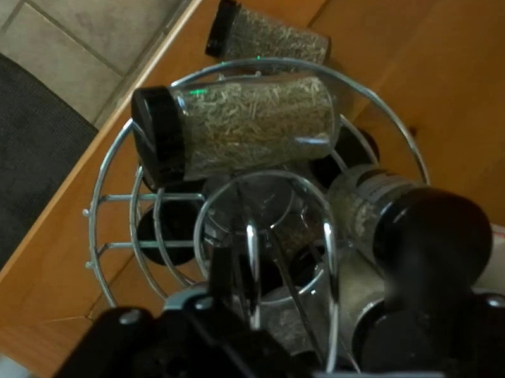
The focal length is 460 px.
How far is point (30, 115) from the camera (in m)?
1.227
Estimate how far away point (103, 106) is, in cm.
122.8
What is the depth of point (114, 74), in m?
1.209
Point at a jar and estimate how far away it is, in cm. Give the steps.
Location: (236, 125)
Edge pixels: (228, 80), (244, 169)
Span in the image = sqrt((244 - 228)**2 + (169 - 80)**2) = 90 px
Physical span ~ 4.1 cm
Depth = focal length * physical span / span in the image = 460 * 4.1 / 90 = 21.0 cm
